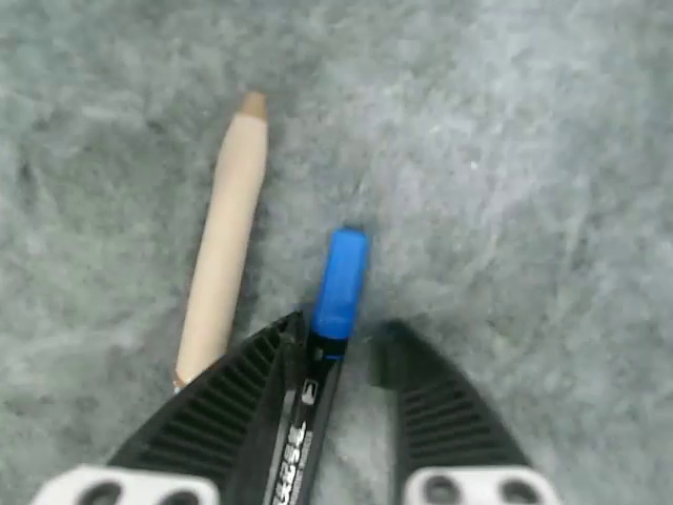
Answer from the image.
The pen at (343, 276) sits 5 inches from the camera.
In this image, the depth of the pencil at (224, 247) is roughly 4 inches.
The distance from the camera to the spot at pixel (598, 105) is 4 inches.
